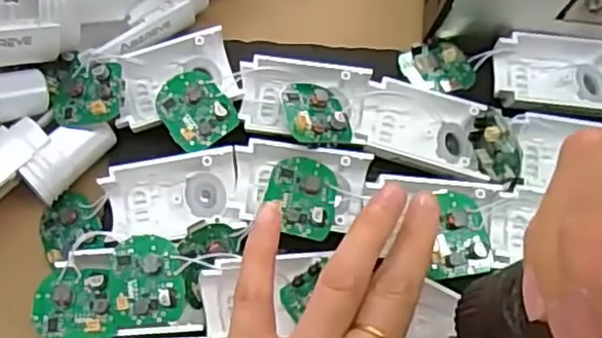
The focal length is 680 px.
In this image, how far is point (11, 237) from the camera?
0.979 ft

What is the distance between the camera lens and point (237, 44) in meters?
0.326

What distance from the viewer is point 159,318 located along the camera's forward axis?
26.1cm

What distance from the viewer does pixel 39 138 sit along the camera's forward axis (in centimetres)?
28.0

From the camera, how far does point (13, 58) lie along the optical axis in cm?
27.2

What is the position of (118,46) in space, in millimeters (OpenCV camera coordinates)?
(-85, -56, 302)

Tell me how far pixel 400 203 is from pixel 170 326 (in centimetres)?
10.0

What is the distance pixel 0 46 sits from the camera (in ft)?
0.870

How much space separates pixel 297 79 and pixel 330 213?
67 millimetres

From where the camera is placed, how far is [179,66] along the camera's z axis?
31.0 centimetres

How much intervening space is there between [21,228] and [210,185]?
3.59 inches

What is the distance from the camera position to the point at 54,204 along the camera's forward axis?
0.294 meters

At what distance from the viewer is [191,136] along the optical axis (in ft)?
0.942

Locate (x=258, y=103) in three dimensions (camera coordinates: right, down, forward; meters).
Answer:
(-0.021, -0.030, 0.311)

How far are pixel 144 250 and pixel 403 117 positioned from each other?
5.24 inches

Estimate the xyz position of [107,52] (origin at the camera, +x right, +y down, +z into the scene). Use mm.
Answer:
(-89, -53, 299)

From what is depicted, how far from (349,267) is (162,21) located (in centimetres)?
15.1

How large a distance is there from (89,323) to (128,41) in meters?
0.128
